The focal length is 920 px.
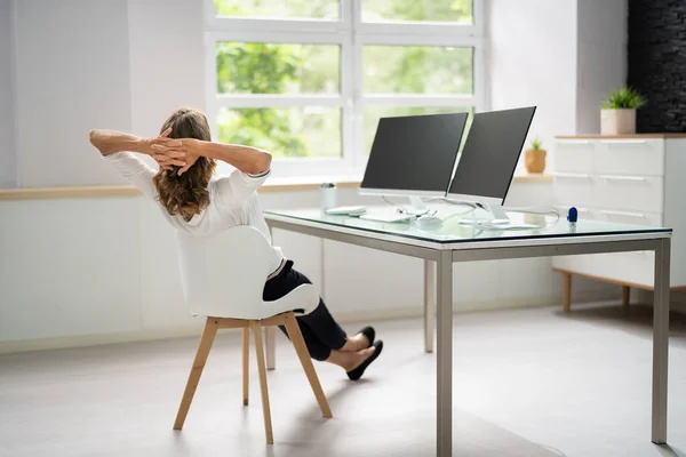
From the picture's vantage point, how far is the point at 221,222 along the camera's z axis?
3.08 metres

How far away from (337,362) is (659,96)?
2.86 meters

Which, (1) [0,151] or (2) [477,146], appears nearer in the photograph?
(2) [477,146]

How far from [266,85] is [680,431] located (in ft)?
11.3

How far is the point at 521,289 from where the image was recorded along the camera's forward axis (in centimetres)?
568

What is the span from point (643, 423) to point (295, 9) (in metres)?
3.55

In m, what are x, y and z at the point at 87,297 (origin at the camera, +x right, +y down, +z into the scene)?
(-1.31, 0.35, 4.73)

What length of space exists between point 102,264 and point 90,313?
259mm

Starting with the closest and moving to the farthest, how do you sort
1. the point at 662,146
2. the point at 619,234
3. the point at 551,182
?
the point at 619,234
the point at 662,146
the point at 551,182

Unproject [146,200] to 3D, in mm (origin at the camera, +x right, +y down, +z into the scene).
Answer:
(-1019, -146, 4797)

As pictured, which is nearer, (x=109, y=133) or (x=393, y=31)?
(x=109, y=133)

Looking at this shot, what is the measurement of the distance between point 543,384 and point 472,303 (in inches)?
69.0

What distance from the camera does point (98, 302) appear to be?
475cm

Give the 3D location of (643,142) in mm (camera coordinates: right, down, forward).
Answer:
(1555, -447, 4785)

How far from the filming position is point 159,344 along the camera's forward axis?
188 inches

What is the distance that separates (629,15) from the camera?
18.9 ft

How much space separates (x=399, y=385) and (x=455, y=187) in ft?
2.87

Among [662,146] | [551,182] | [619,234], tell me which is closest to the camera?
[619,234]

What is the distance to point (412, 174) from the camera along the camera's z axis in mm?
3869

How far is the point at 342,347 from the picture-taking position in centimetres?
384

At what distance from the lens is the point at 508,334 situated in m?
4.86

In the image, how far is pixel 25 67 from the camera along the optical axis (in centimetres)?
479

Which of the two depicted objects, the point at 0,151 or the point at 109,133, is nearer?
the point at 109,133
